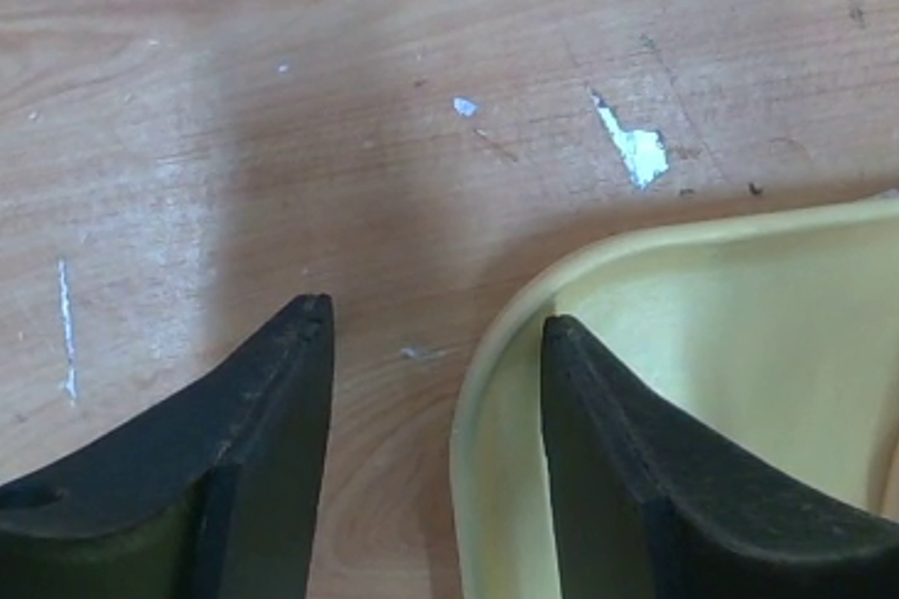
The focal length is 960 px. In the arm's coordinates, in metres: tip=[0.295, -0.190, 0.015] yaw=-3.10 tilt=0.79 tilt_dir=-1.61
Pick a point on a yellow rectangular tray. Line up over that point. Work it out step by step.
Yellow rectangular tray: pixel (797, 327)
Spot straight below the gripper: (430, 326)
Gap right in the image ≈ 0.061 m
Gap up in the image ≈ -0.001 m
Image right, in the arm's axes = (cos(yaw), sin(yaw)) = (cos(-3.10), sin(-3.10)) = (-0.999, -0.042)
Image up, in the arm's axes = (-sin(yaw), cos(yaw)) = (0.042, -0.999)
Move = gap right × image right + gap up × image up = 0.061 × (-0.999, -0.042) + (-0.001) × (0.042, -0.999) = (-0.061, -0.002) m
New position = tip + move = (0.295, -0.190) + (-0.061, -0.002) = (0.234, -0.192) m
Distance to move = √((-0.061)² + (-0.002)²) = 0.061 m
Lined up to begin with (within 0.02 m)? 0.061 ≥ 0.02, so no
